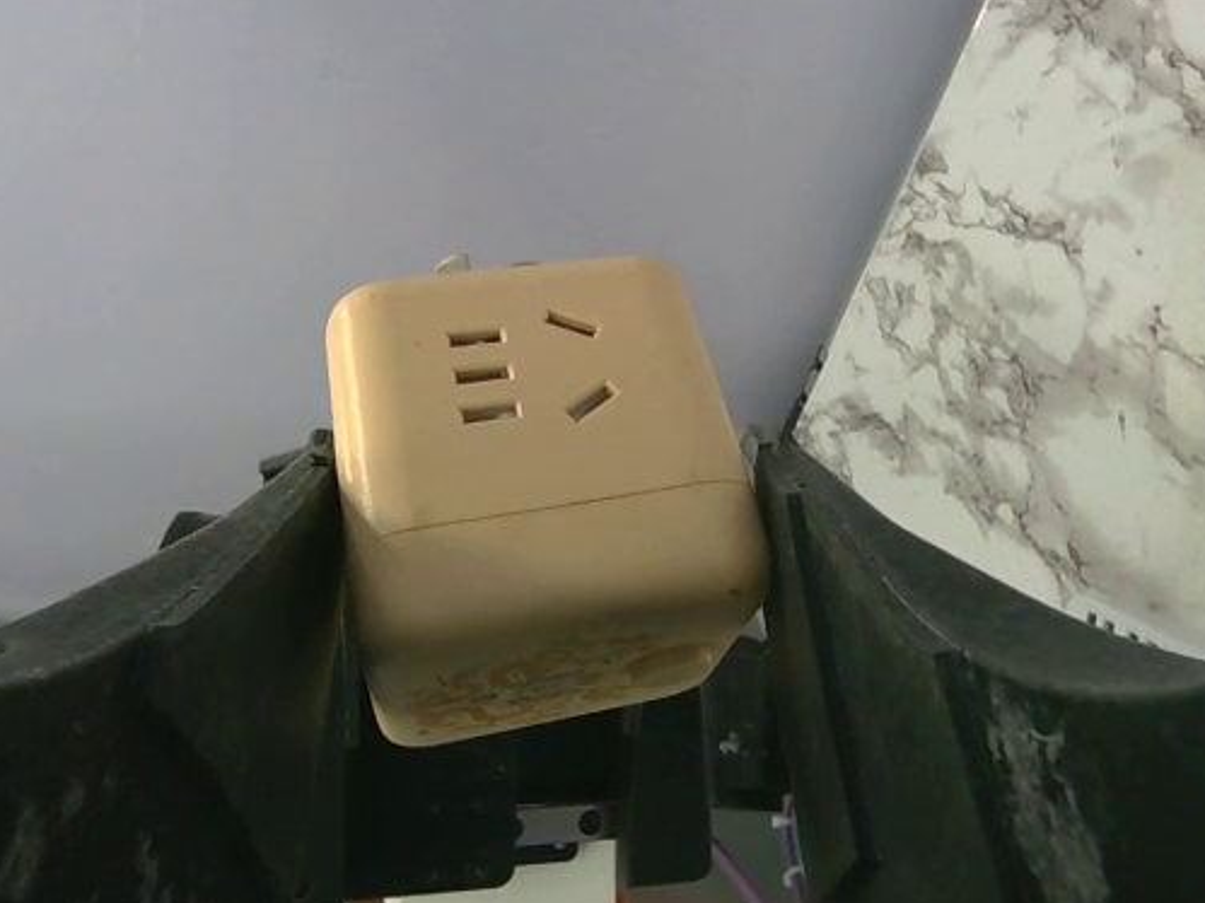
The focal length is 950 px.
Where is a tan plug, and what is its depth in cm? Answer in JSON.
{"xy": [559, 537], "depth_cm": 12.1}
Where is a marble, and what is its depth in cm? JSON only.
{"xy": [1099, 368], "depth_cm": 46.2}
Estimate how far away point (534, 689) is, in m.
0.13
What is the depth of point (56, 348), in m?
0.66
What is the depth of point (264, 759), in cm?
10.2
